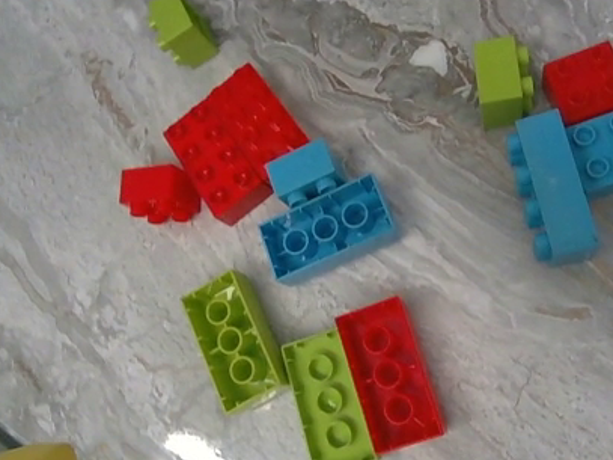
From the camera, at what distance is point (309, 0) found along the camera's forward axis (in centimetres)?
34.7

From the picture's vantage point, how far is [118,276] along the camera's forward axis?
34.6 centimetres

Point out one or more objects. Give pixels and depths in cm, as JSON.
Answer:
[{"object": "square red brick", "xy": [237, 141], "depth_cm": 31.8}, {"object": "blue brick", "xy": [327, 225], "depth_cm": 29.3}, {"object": "lime green brick", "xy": [330, 401], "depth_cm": 27.9}]

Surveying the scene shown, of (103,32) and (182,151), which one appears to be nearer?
(182,151)

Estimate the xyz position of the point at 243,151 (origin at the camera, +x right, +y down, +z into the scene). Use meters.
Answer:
(-0.033, -0.041, 0.316)

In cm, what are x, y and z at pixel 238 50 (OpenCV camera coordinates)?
(-4.0, -10.7, 35.5)

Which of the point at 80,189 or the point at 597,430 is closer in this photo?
the point at 597,430

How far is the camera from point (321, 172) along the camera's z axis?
283mm

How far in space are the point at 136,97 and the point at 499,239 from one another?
0.236 meters

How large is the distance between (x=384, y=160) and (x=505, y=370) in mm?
121

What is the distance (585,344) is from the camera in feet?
0.833

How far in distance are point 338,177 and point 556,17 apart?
0.140 metres

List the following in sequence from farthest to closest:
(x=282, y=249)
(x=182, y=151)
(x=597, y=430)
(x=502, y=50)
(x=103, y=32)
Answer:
(x=103, y=32)
(x=182, y=151)
(x=282, y=249)
(x=502, y=50)
(x=597, y=430)

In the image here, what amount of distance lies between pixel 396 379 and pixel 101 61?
0.911 feet

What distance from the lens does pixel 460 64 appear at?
0.306 m

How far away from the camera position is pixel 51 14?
415 mm

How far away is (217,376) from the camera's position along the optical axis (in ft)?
0.943

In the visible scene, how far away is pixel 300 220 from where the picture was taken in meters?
0.301
